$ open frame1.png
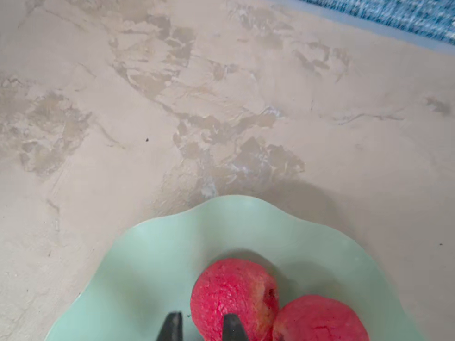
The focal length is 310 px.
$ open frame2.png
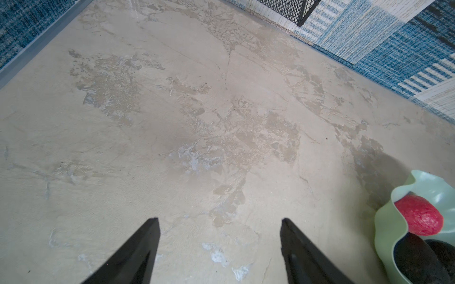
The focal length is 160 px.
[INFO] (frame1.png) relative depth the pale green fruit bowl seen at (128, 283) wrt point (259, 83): -12.5 cm
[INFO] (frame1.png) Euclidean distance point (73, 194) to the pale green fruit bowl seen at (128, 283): 11.7 cm
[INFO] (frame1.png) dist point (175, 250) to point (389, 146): 21.9 cm
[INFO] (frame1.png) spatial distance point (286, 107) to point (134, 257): 20.3 cm
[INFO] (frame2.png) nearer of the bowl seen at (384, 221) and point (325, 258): point (325, 258)
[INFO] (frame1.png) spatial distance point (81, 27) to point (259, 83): 22.8 cm
